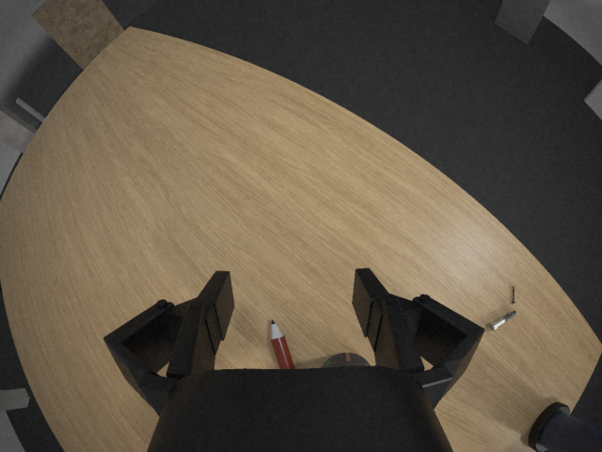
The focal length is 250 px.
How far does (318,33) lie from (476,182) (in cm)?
144.9

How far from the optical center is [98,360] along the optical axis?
0.316m

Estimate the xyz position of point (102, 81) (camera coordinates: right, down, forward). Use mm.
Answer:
(-648, -470, 555)

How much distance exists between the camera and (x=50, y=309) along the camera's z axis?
36.2 cm

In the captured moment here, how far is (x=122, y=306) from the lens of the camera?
0.336 m

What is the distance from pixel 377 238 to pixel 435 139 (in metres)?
1.105

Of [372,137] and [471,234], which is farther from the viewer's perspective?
[372,137]

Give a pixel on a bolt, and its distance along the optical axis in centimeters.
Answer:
(502, 320), 24.5 centimeters

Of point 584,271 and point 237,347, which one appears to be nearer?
point 237,347

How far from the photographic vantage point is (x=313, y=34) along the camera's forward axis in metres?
1.471

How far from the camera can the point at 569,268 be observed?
2.695 feet

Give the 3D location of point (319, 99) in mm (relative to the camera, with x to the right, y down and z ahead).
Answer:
(30, -207, 381)

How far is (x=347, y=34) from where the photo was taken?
1.430 m

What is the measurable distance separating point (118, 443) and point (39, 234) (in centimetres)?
55.4

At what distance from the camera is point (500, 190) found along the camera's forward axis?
100.4 centimetres

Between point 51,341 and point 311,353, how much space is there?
0.606 meters

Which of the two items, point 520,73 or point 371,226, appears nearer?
point 371,226

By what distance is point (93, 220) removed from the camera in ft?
1.291
